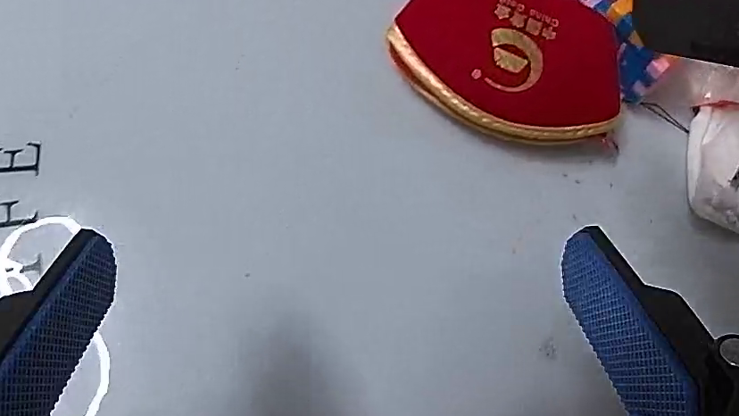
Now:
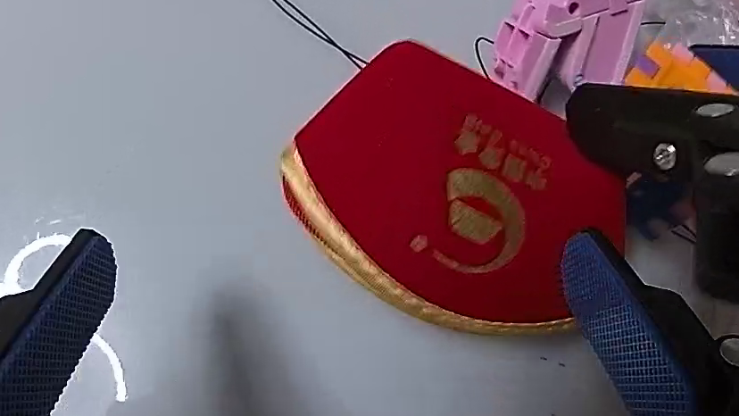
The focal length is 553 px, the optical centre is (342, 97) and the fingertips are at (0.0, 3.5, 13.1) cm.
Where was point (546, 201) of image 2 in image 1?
[556, 47]
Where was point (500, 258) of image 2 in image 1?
[528, 81]
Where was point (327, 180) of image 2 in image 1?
[416, 41]
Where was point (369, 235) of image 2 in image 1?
[445, 71]
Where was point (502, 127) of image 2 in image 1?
[524, 2]
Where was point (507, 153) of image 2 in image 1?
[528, 18]
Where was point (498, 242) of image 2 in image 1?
[526, 71]
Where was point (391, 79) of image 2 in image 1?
out of view
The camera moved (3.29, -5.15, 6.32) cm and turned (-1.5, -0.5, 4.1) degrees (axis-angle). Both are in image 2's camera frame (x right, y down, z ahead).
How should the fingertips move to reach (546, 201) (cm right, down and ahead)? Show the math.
In image 1: (556, 47)
Lens distortion: small
Corrected for the turn = (556, 47) rotated by (1.5, 0.5, -4.1) degrees = (558, 17)
Shift in y = 17 - 201 = -184 px
Pixels from centre = 17 - 97 = -80 px
Depth = (focal length · move down - pixels from centre · move ahead) / shift = (553 · (-5.15) - (-80) · 6.32) / (-184) = (-2847.95 - (-505.6)) / (-184) = -2342.35 / (-184) = 12.7 cm
Right of the camera ≈ 5.0 cm
Down from the camera ≈ 2.5 cm
From the fingertips = (right, down, depth) - fingertips = (5.0, 2.5, 12.7) - (0.0, 3.5, 13.1) = (5.0, -1.0, -0.4) cm
If I closed now, would that point be between the fingertips? maybe
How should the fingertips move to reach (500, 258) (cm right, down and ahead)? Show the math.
In image 1: (528, 81)
Lens distortion: small
Corrected for the turn = (528, 81) rotated by (1.5, 0.5, -4.1) degrees = (532, 53)
Shift in y = 53 - 258 = -205 px
Pixels from centre = 53 - 97 = -44 px
Depth = (focal length · move down - pixels from centre · move ahead) / shift = (553 · (-5.15) - (-44) · 6.32) / (-205) = (-2847.95 - (-278.08)) / (-205) = -2569.87 / (-205) = 12.5 cm
Right of the camera ≈ 3.8 cm
Down from the camera ≈ 3.9 cm
From the fingertips = (right, down, depth) - fingertips = (3.8, 3.9, 12.5) - (0.0, 3.5, 13.1) = (3.8, 0.4, -0.6) cm
If I closed now, would that point be between the fingertips? maybe
